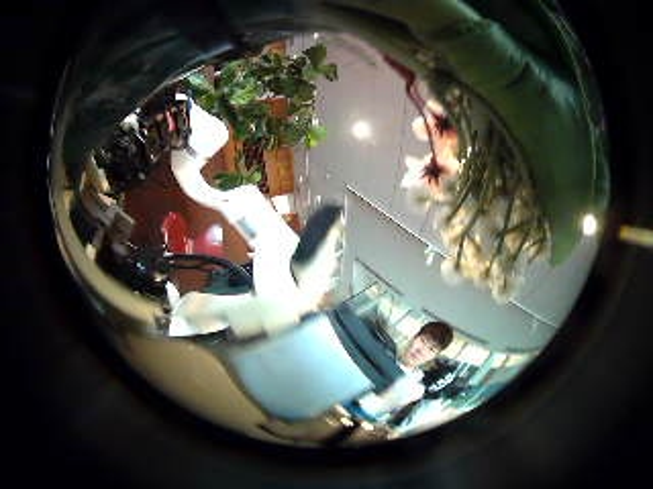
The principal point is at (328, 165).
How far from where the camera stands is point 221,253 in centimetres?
111.8
